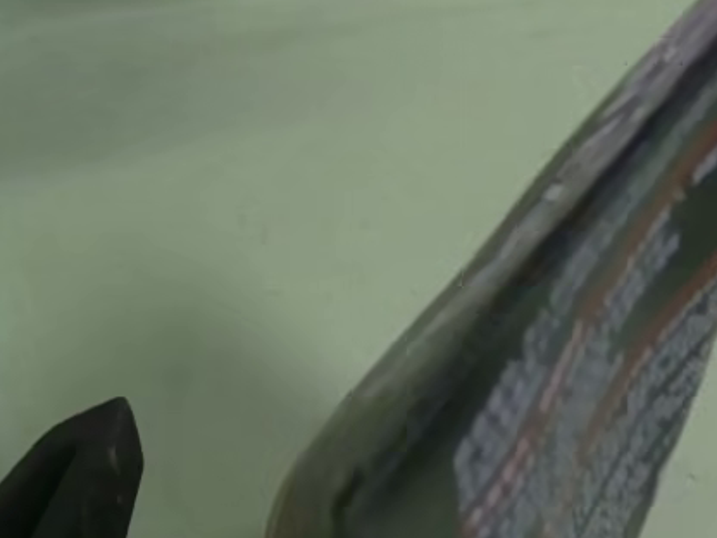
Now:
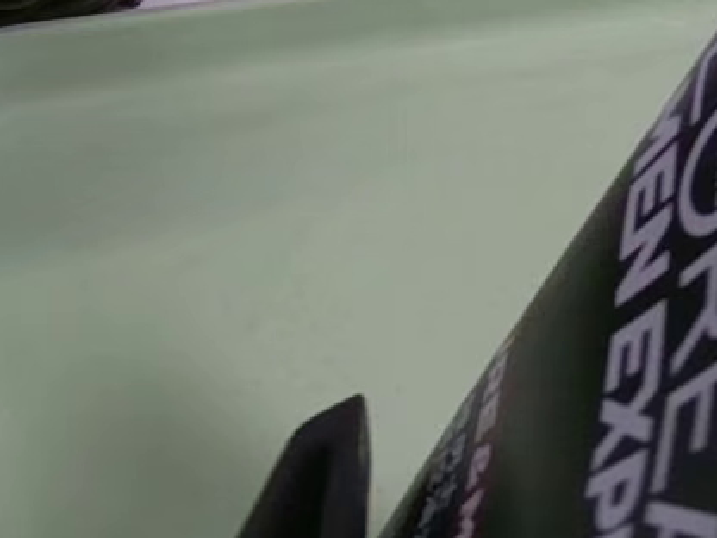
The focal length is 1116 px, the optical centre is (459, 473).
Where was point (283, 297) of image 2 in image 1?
[295, 210]
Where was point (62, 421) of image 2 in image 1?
[88, 323]
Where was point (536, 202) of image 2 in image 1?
[534, 125]
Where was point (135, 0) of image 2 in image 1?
out of view
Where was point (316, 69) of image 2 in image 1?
out of view
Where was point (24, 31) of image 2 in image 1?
out of view
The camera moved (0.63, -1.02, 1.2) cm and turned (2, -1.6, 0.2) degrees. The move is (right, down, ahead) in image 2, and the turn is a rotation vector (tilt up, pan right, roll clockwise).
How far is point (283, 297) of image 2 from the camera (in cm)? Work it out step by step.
In image 1: (295, 210)
Lens distortion: small
Without the rotation = (295, 210) rotated by (-2, 1.6, -0.2) degrees = (327, 252)
Disparity in y = 252 - 297 = -45 px
Pixels from centre = 252 - 473 = -221 px
Depth = (focal length · move down - pixels from centre · move ahead) / disparity = (1116 · (-1.02) - (-221) · 1.2) / (-45) = (-1138.32 - (-265.2)) / (-45) = -873.12 / (-45) = 19.4 cm
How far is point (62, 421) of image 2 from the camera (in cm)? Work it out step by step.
In image 1: (88, 323)
Lens distortion: small
Without the rotation = (88, 323) rotated by (-2, 1.6, -0.2) degrees = (123, 365)
Disparity in x = 123 - 62 = 61 px
Pixels from centre = 123 - 459 = -336 px
Depth = (focal length · move right - pixels from centre · move ahead) / disparity = (1116 · 0.63 - (-336) · 1.2) / 61 = (703.08 - (-403.2)) / 61 = 1106.28 / 61 = 18.1 cm
